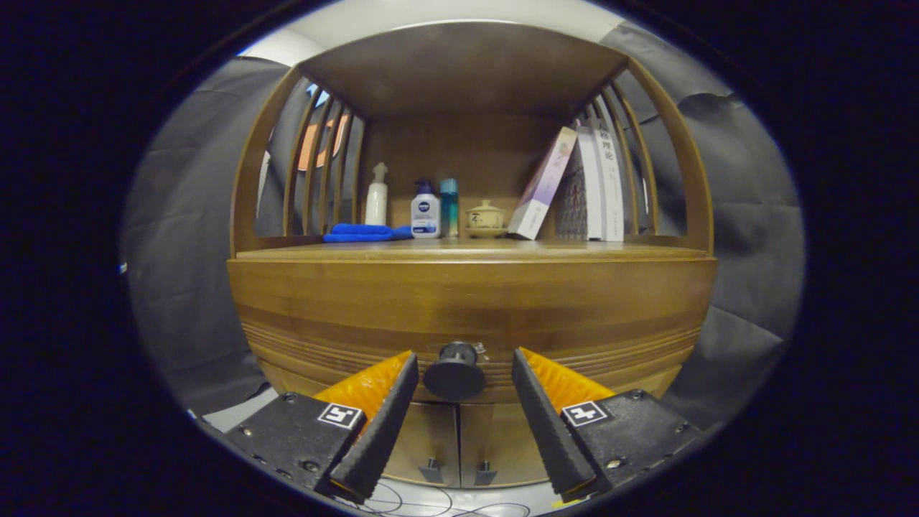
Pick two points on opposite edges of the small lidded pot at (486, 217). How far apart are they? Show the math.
Real size ≈ 7.5 cm
Opposite edges: (467, 219), (505, 219)
Size in the image = 505 − 467 = 38 px
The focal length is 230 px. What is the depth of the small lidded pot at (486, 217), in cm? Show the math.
Depth = focal length × real size ÷ size in the image = 230 × 7.5 ÷ 38 = 45.4 cm
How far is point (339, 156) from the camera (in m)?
0.383
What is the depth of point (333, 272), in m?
0.157
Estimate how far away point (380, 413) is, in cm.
7.3
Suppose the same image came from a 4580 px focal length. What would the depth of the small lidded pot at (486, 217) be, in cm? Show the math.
Depth = focal length × real size ÷ size in the image = 4580 × 7.5 ÷ 38 = 903.9 cm
